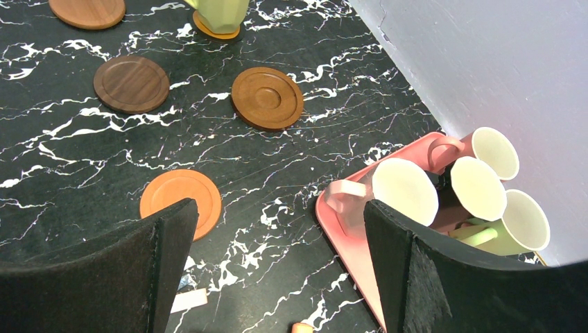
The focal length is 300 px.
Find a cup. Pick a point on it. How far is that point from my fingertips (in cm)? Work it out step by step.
Where the fingertips would meet: at (278, 205), depth ≈ 14.9 cm
Cup: at (396, 184), depth ≈ 32.8 cm
Ahead = object depth - fingertip depth = 32.8 - 14.9 = 17.9 cm
Right of the fingertips ≈ 12.0 cm
Down from the fingertips ≈ -0.2 cm
Straight-line distance = √(ahead² + right² + down²) = √(17.9² + 12.0² + (-0.2)²) = 21.6 cm
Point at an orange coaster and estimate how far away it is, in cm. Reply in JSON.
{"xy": [180, 184], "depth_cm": 35.9}
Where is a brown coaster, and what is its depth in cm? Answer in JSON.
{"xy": [131, 81], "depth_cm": 39.1}
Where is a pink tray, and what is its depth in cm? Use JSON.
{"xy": [351, 248], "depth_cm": 40.1}
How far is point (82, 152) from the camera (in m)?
0.344
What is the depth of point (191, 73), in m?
0.433
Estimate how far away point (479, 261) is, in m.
0.070
